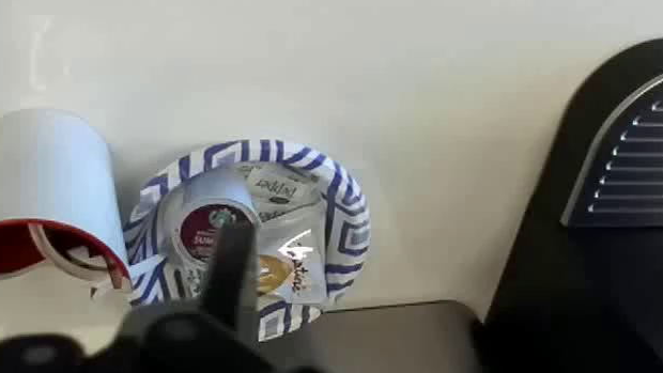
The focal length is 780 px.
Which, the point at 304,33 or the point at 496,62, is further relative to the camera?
the point at 496,62

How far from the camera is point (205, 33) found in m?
0.41

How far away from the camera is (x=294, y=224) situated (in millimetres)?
461

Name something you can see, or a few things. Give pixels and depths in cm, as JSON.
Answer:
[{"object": "patterned dish", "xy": [350, 228], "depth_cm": 46.1}, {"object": "broken mug", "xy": [44, 173], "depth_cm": 36.7}]

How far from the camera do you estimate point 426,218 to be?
1.715 feet

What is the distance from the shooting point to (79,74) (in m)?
0.41

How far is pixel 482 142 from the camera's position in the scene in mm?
497

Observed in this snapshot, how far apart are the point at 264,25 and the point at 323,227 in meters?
0.12

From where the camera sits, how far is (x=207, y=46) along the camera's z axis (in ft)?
1.37

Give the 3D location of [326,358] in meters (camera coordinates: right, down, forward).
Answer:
(-0.003, 0.111, 0.508)

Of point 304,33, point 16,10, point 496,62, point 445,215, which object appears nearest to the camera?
point 16,10

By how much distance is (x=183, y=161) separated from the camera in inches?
16.63

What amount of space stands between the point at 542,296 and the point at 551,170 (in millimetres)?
83

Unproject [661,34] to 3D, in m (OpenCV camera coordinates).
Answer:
(0.201, -0.093, 0.480)

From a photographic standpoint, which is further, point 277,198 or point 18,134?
point 277,198

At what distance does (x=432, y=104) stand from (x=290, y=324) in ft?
0.52

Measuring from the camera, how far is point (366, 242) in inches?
18.35

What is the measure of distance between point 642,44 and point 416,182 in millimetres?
160
